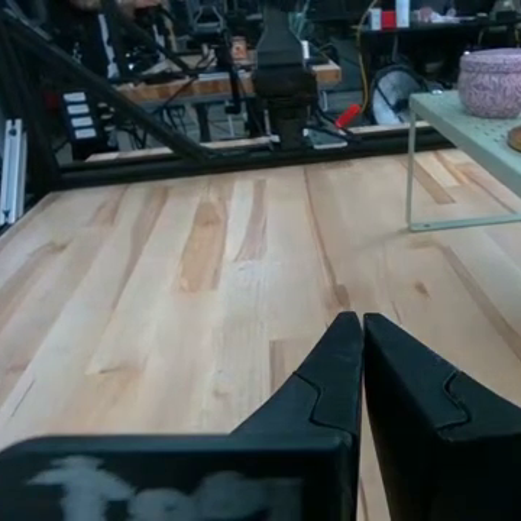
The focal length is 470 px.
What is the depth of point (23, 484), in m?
0.033
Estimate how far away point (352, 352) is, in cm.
8.3
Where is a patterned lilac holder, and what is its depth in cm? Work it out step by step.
Position in the image: (502, 73)
Edges: (504, 49), (504, 117)
Size in pixels = 117 − 49 = 68 px
Physical size ≈ 4.6 cm
Distance = focal length × physical size / size in pixels = 470 × 4.6 / 68 = 31.8 cm
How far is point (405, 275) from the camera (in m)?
0.419
